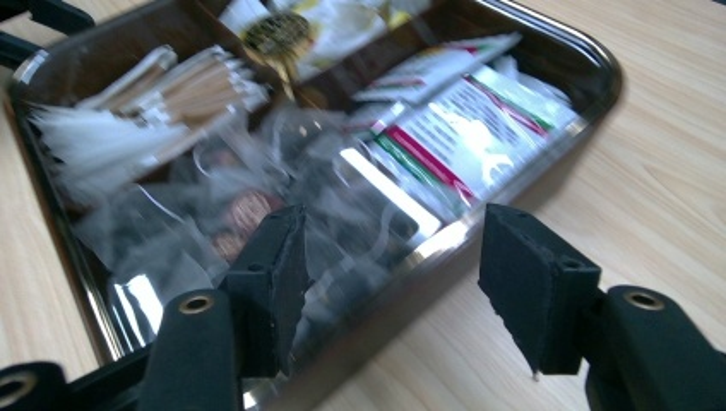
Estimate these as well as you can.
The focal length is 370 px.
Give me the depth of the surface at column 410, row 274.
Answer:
0.130 m
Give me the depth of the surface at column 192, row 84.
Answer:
0.224 m
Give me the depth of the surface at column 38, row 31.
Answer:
0.352 m
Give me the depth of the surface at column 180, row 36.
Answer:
0.264 m
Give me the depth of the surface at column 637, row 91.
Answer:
0.252 m
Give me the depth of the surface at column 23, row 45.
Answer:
0.255 m
